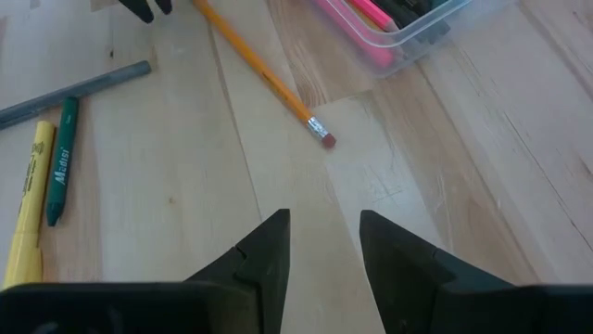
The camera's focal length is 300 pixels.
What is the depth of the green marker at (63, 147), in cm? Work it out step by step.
Real span ≈ 8.8 cm
Opposite edges: (51, 226), (72, 97)
Span in pixels = sqrt((72 - 51)^2 + (226 - 97)^2) = 131 px
Depth = focal length * real span / span in pixels = 300 * 8.8 / 131 = 20.2 cm
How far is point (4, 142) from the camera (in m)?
0.21
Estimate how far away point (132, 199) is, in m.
0.18
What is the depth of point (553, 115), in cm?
17.1
